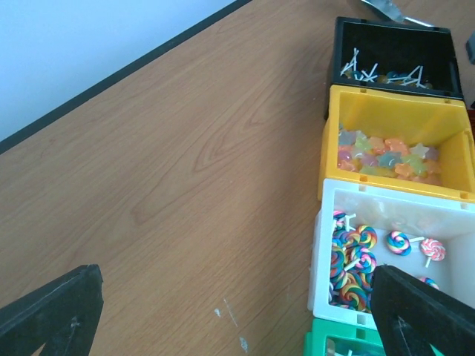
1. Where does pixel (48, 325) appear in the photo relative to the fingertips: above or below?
Pixel (48, 325) appears below the fingertips in the photo.
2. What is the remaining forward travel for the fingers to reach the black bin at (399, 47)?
The black bin: 36 cm.
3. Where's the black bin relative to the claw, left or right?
Right, judging by the image.
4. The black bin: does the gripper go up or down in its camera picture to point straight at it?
I'd say up.
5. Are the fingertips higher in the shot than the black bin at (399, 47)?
No.
